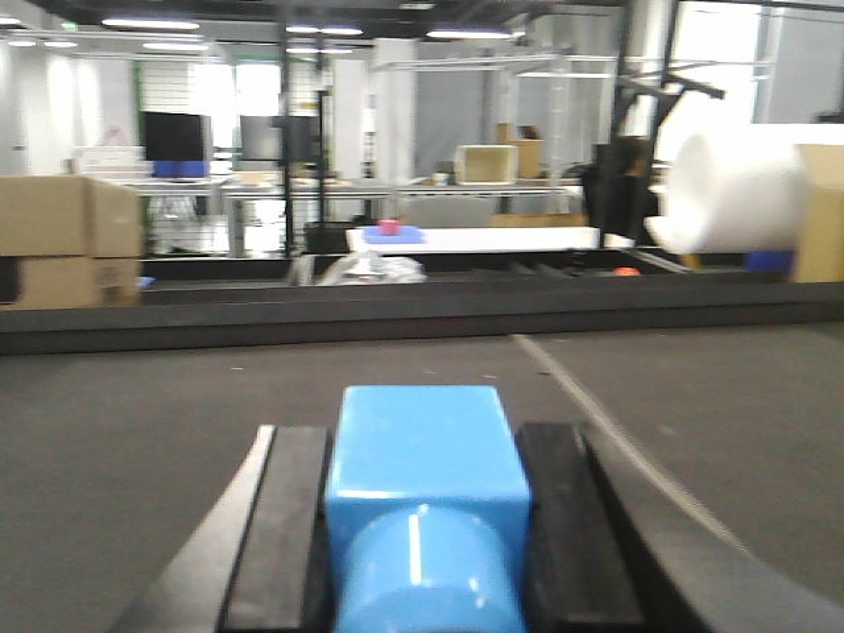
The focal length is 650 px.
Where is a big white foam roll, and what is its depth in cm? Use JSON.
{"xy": [736, 194], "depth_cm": 153.1}
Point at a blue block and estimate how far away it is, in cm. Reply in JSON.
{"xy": [429, 493], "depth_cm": 8.7}
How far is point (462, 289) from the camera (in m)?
1.323
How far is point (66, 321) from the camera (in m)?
1.054
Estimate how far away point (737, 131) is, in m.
1.512
